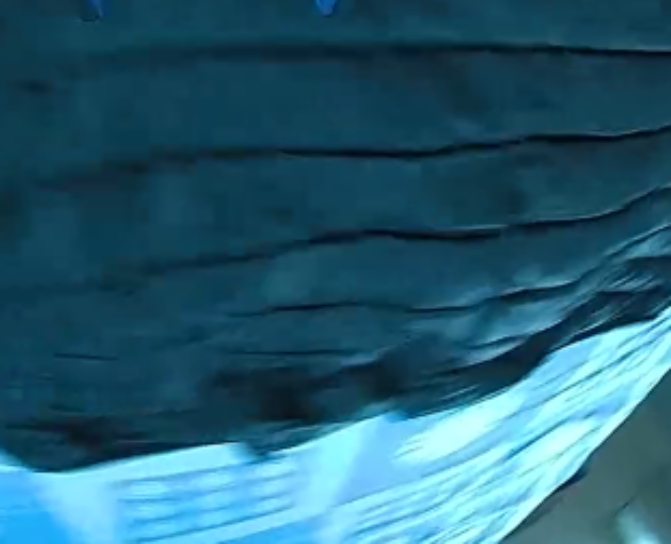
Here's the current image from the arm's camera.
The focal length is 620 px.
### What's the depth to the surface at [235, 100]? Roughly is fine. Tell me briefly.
I'd say 174 mm.

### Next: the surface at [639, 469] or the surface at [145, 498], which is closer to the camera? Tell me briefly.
The surface at [145, 498], I think.

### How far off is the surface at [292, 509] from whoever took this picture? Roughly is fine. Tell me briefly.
568 mm from the camera.

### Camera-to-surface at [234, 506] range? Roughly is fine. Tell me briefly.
Approximately 508 mm.

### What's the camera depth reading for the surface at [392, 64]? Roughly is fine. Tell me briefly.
The depth is 185 mm.

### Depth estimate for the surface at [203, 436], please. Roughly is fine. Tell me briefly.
298 mm from the camera.

